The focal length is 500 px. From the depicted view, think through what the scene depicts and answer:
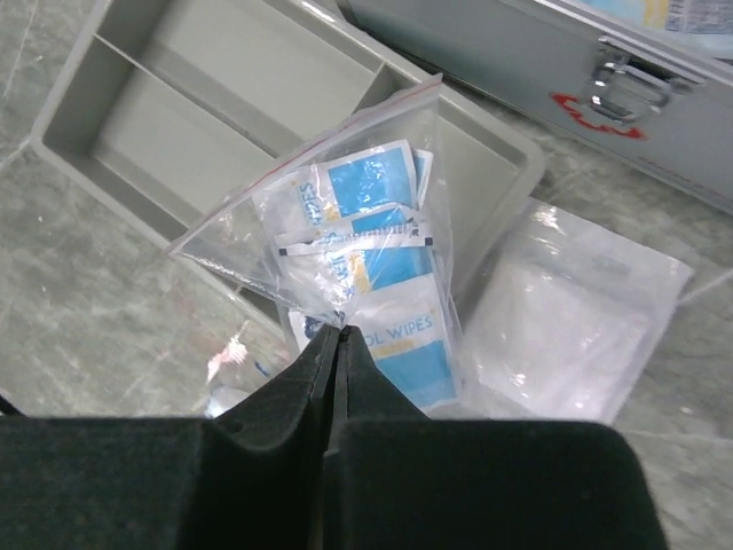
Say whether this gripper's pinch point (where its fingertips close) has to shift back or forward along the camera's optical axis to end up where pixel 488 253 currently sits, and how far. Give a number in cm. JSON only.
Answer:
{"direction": "forward", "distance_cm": 10.4}

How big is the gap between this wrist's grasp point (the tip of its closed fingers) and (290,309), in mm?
20

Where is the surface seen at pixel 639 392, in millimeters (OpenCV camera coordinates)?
(136, 59, 249)

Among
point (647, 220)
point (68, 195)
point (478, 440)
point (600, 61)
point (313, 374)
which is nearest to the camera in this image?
point (478, 440)

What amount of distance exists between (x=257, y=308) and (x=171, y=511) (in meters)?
0.224

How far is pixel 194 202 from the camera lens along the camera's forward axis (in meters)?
0.287

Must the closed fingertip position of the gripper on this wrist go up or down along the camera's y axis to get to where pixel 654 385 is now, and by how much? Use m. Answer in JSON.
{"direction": "down", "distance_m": 0.037}

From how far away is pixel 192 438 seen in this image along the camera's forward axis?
0.033 meters

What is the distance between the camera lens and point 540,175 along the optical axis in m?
0.218

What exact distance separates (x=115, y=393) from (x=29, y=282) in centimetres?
9.2

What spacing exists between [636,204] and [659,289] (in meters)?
0.042

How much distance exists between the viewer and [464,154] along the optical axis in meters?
0.255

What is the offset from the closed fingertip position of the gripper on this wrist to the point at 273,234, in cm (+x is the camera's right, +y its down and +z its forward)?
(-2.0, -3.0, 0.0)

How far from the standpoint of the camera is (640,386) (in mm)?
248

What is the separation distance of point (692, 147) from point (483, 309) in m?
0.110

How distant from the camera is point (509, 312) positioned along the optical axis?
24.2 centimetres

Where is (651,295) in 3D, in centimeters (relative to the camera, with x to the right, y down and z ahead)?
(13.6, 1.0, 23.9)

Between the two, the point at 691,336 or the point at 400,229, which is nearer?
the point at 400,229

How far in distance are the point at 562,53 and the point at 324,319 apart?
11.5 cm

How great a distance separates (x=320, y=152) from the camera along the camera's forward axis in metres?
0.147

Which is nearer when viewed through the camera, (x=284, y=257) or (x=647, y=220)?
(x=284, y=257)

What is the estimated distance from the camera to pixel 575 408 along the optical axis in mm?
240

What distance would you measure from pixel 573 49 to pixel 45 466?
0.556ft

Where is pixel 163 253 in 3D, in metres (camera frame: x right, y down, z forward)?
(-0.121, -0.013, 0.294)

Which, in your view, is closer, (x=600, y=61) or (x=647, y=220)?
(x=600, y=61)

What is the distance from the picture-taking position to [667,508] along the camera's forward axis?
25.1 centimetres

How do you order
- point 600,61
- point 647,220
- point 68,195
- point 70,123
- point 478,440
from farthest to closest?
point 68,195
point 70,123
point 647,220
point 600,61
point 478,440
